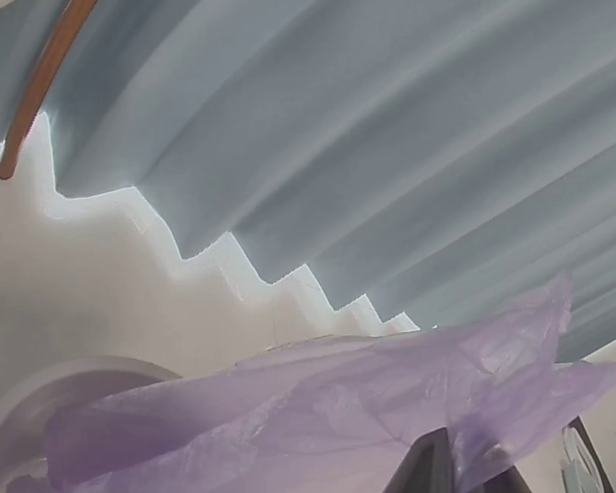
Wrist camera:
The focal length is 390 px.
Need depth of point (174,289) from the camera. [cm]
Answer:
The camera is 65.6cm from point (174,289).
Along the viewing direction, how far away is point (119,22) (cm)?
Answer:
I'd say 46.3cm.
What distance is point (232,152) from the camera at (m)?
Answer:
0.572m from the camera.
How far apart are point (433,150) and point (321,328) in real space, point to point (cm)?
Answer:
roughly 48.5cm
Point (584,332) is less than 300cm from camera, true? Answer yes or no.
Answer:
Yes.
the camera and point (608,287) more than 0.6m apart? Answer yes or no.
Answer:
Yes.
